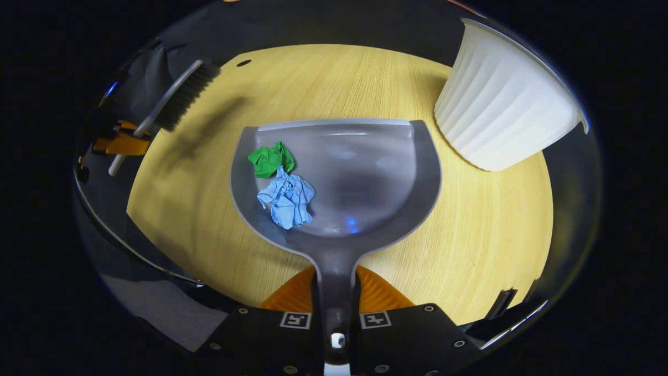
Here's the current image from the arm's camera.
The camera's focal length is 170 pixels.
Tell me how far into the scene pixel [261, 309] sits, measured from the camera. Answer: 5.7 cm
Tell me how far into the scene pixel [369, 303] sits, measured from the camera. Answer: 7.3 cm
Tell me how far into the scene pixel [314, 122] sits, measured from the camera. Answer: 17.4 cm
